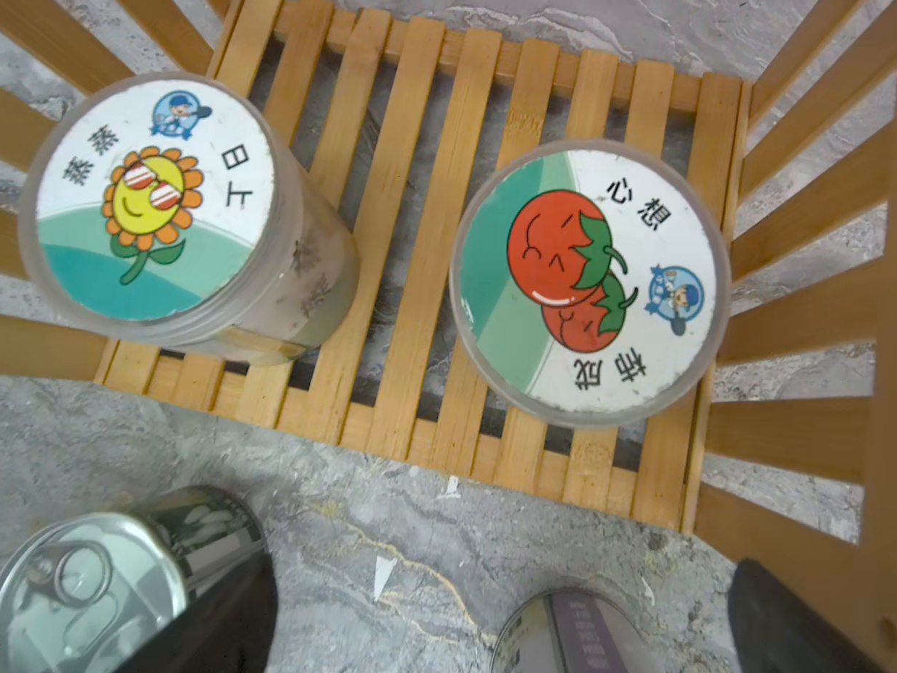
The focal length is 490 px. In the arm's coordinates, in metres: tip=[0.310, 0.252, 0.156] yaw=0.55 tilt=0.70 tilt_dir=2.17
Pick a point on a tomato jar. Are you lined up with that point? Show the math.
Tomato jar: at (591, 279)
Spot straight below the gripper: (515, 494)
Gap right in the picture ≈ 0.023 m
Gap up in the picture ≈ 0.069 m
Picture right, in the arm's axes = (cos(yaw), sin(yaw)) = (cos(0.55), sin(0.55)) = (0.853, 0.523)
Picture up, in the arm's axes = (-sin(yaw), cos(yaw)) = (-0.523, 0.853)
Move = gap right * picture right + gap up * picture up = 0.023 * (0.853, 0.523) + 0.069 * (-0.523, 0.853) = (-0.016, 0.071) m
Goal = tip + move = (0.310, 0.252) + (-0.016, 0.071) = (0.294, 0.323) m
Length of the move = sqrt((-0.016)^2 + 0.071^2) = 0.073 m
Lined up (within 0.02 m)? 0.073 >= 0.02, so no
